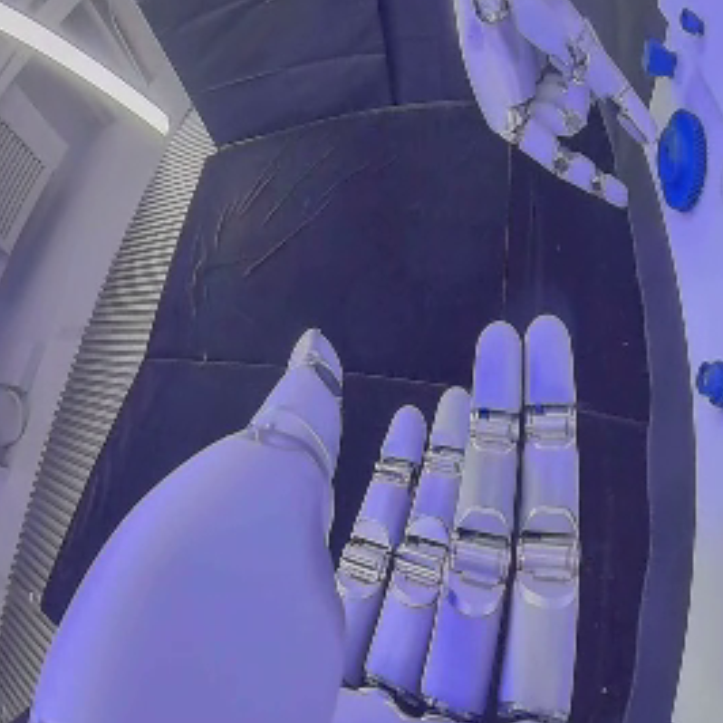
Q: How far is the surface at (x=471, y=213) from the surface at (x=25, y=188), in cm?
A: It comes to 205.0 centimetres.
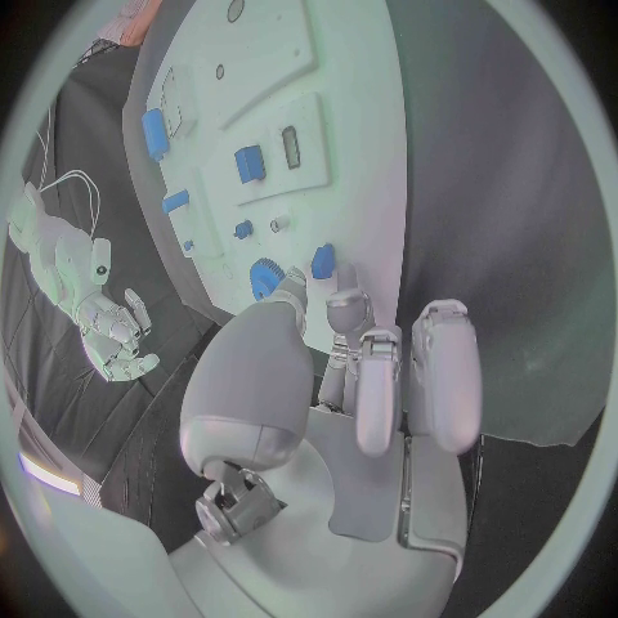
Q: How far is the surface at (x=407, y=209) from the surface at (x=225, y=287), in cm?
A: It comes to 27.5 centimetres.
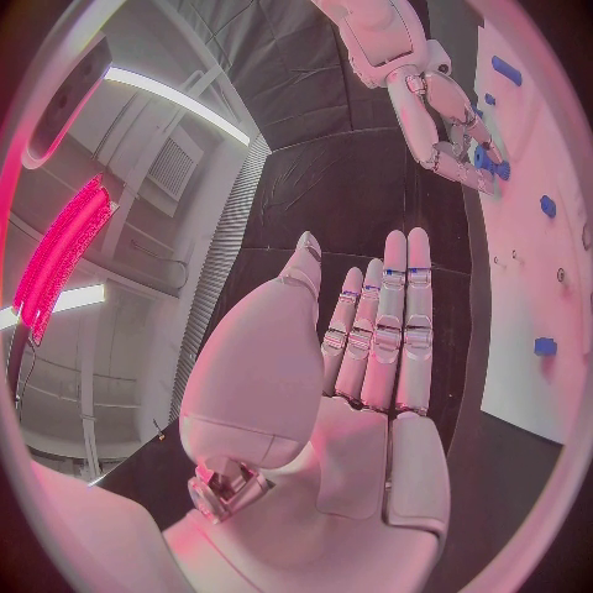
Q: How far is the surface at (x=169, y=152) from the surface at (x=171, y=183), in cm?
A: It comes to 29.7 centimetres.
